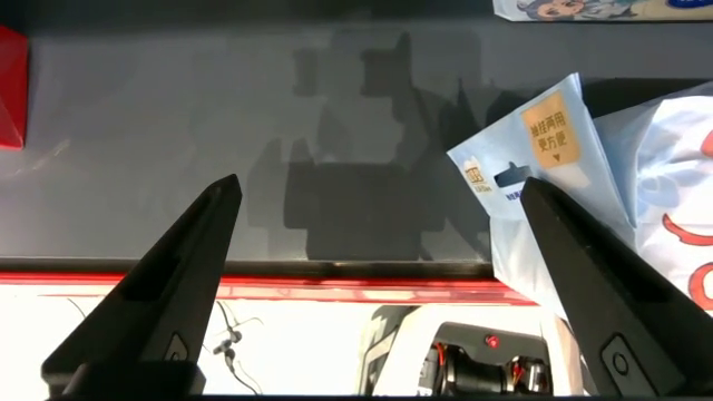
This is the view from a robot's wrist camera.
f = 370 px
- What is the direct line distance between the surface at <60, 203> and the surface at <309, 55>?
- about 6.4 inches
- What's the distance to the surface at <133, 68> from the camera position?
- about 8.2 inches
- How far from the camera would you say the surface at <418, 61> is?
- about 7.8 inches
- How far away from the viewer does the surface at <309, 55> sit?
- about 8.0 inches
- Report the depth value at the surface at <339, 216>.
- about 7.8 inches
